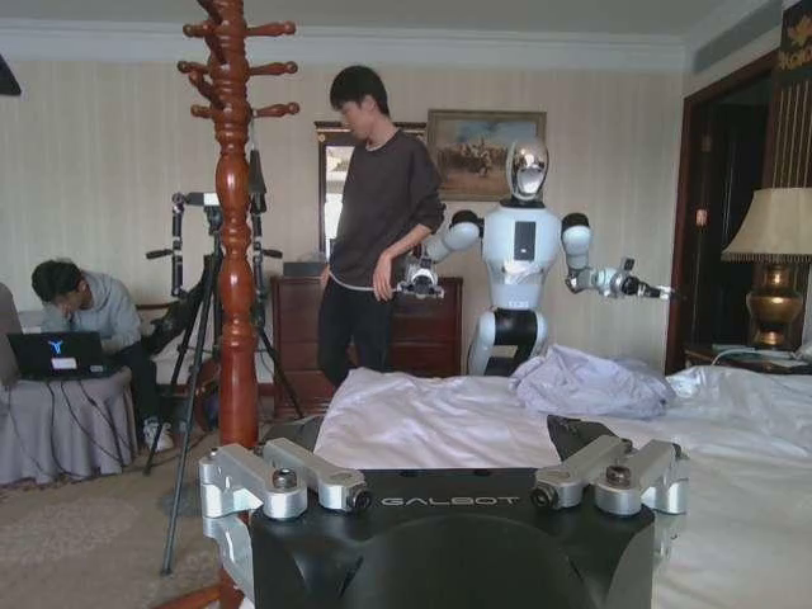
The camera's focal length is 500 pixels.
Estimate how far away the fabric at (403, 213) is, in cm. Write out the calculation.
Real size: about 41.8 cm
Edge pixels: (342, 201), (442, 221)
Size in pixels = sqrt((442 - 342)^2 + (221 - 201)^2) = 102 px
Distance from the camera = focal length * real size / size in pixels = 500 * 41.8 / 102 = 204.9 cm
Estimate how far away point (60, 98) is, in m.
3.32
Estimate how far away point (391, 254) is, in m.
1.93
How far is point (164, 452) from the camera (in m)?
2.53
